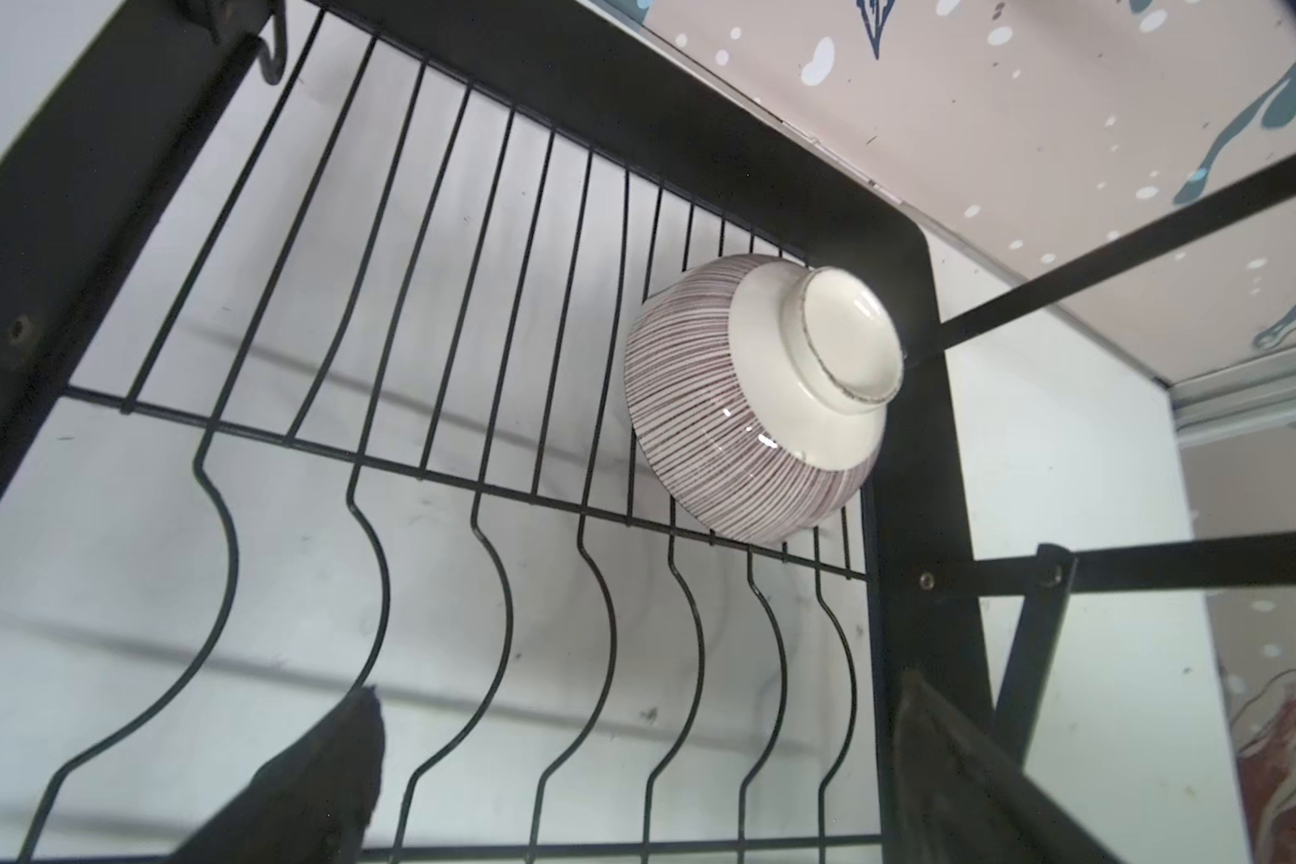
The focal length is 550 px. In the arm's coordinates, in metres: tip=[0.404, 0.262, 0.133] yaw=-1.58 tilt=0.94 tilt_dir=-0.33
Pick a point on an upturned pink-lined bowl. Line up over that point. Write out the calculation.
Upturned pink-lined bowl: at (753, 403)
Spot straight below the gripper: (506, 691)
Error right in the image ≈ 0.068 m
Error up in the image ≈ 0.089 m
Image right, in the arm's axes = (cos(yaw), sin(yaw)) = (cos(-1.58), sin(-1.58)) = (-0.009, -1.000)
Image up, in the arm's axes = (-sin(yaw), cos(yaw)) = (1.000, -0.009)
Move = error right × image right + error up × image up = 0.068 × (-0.009, -1.000) + 0.089 × (1.000, -0.009) = (0.088, -0.069) m
Goal = tip + move = (0.404, 0.262) + (0.088, -0.069) = (0.492, 0.193) m
Distance to move = √(0.088² + (-0.069)²) = 0.112 m
Lined up before moving (within 0.02 m)? 0.112 ≥ 0.02, so no
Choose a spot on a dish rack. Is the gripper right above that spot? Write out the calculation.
Dish rack: at (582, 82)
Spot straight below the gripper: (506, 691)
Error right in the image ≈ 0.004 m
Error up in the image ≈ 0.230 m
Image right, in the arm's axes = (cos(yaw), sin(yaw)) = (cos(-1.58), sin(-1.58)) = (-0.009, -1.000)
Image up, in the arm's axes = (-sin(yaw), cos(yaw)) = (1.000, -0.009)
Move = error right × image right + error up × image up = 0.004 × (-0.009, -1.000) + 0.230 × (1.000, -0.009) = (0.230, -0.006) m
Goal = tip + move = (0.404, 0.262) + (0.230, -0.006) = (0.634, 0.256) m
Distance to move = √(0.230² + (-0.006)²) = 0.230 m
Lined up (within 0.02 m)? 0.230 ≥ 0.02, so no
